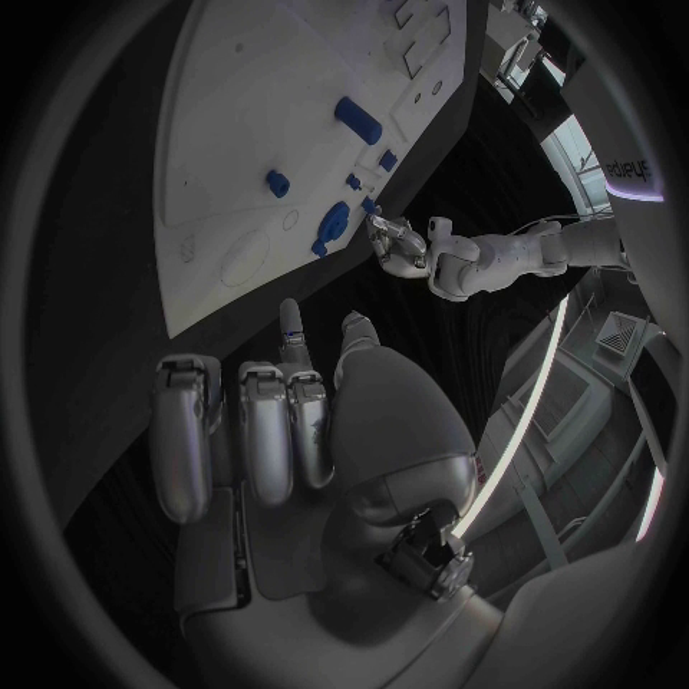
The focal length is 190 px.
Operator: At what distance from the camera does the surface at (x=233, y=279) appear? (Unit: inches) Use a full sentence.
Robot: Along the camera's viewing axis, the surface at (x=233, y=279) is 7.3 in out.
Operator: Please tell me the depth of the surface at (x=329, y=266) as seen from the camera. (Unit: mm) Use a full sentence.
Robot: The estimated depth of the surface at (x=329, y=266) from the camera is 458 mm.
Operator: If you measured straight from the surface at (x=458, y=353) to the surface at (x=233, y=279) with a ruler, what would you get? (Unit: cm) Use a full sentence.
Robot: The surface at (x=233, y=279) lies at a distance from the surface at (x=458, y=353) of about 114.2 cm.
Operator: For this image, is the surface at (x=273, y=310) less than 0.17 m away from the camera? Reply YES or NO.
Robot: NO
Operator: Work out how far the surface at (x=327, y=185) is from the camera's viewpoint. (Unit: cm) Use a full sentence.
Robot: The surface at (x=327, y=185) is at a depth of 20.4 cm.
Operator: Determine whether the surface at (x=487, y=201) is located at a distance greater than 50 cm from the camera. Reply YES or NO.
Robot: YES
